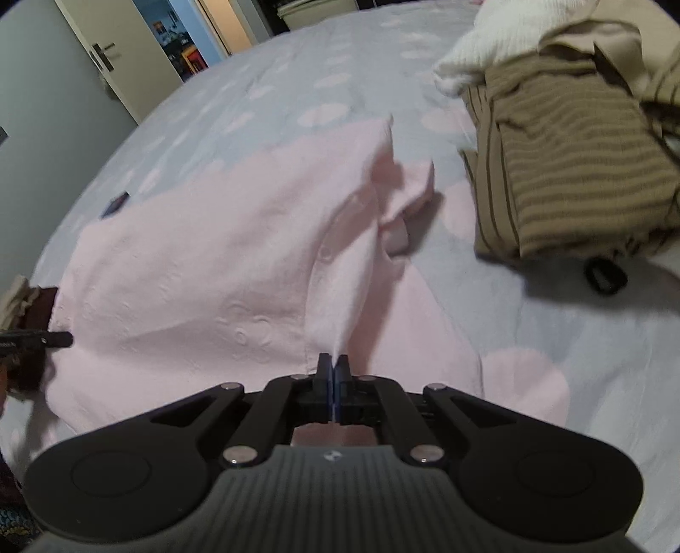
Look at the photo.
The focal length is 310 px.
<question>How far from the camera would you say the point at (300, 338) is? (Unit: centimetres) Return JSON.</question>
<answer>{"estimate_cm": 15.1}</answer>
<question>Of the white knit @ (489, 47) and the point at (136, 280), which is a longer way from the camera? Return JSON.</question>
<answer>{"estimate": "white knit @ (489, 47)"}</answer>
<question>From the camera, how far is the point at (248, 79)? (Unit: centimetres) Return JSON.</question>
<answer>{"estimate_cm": 66.9}</answer>
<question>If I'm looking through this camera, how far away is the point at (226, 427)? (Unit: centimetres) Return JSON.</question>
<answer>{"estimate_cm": 6.9}</answer>
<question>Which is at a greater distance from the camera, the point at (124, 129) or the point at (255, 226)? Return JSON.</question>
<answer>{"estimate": "point at (124, 129)"}</answer>
